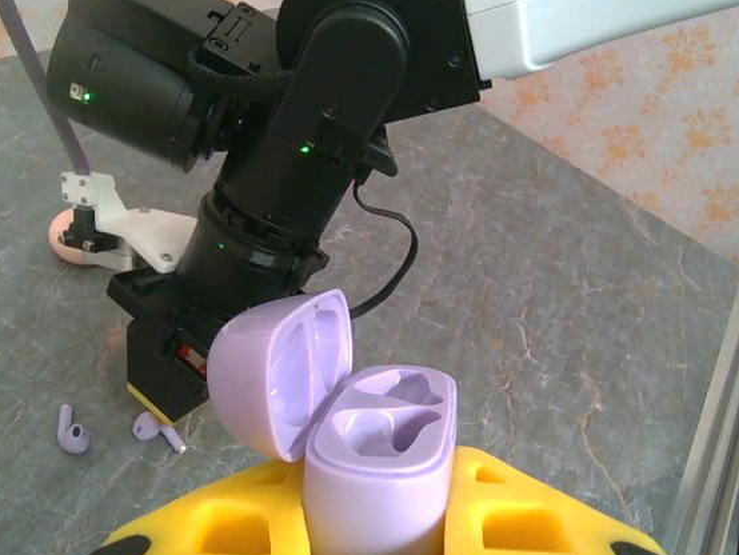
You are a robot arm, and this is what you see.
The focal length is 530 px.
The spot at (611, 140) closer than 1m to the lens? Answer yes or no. yes
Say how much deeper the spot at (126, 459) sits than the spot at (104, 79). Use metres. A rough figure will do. roughly 0.09m
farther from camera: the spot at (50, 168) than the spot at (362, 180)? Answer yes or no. yes
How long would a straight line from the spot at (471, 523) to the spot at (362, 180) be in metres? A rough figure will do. roughly 0.18m
